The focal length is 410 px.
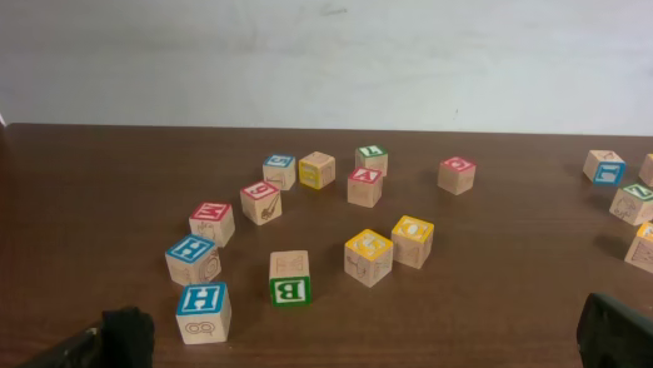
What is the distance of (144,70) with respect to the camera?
596 millimetres

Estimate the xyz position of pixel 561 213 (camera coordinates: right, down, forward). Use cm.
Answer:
(25.1, 3.2, 41.7)

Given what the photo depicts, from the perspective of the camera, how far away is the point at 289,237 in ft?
1.29

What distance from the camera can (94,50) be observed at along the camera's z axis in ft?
1.92

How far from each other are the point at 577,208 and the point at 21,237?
56.3 cm

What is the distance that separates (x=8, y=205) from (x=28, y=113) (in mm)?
257

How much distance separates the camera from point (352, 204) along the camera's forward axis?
1.437 ft

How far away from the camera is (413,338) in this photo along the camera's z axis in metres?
0.29

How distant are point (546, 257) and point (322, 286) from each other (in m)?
0.21

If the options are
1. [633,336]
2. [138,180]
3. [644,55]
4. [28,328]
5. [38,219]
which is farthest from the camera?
[644,55]

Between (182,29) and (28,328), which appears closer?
(28,328)

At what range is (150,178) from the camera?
0.49 meters

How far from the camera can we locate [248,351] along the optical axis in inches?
11.24

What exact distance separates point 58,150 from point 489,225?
0.55m

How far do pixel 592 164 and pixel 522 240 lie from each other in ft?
0.61

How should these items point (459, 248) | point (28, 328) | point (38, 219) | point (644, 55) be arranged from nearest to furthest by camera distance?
1. point (28, 328)
2. point (459, 248)
3. point (38, 219)
4. point (644, 55)

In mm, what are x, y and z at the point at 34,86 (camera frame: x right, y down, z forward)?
(-426, -142, 619)

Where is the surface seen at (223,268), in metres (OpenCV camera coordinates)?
(-0.088, 0.073, 0.357)

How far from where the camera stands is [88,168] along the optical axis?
0.52m

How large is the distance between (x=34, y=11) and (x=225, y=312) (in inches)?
20.82

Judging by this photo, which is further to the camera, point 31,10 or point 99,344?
point 31,10

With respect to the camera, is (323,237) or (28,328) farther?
(323,237)

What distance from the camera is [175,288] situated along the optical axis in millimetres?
338
